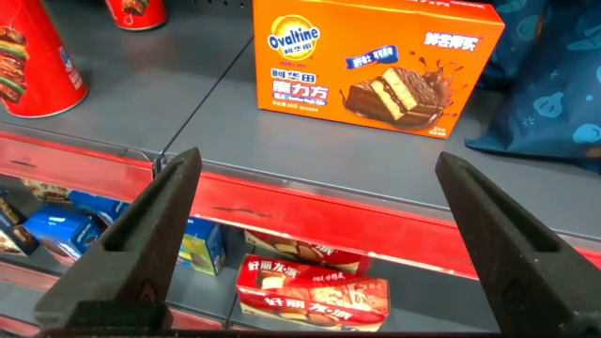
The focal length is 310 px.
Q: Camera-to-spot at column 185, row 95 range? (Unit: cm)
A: 31.4 cm
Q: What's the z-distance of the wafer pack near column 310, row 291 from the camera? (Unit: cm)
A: 47.8 cm
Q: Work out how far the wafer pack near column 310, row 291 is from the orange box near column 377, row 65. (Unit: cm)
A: 36.4 cm
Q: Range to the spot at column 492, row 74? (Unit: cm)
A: 33.6 cm
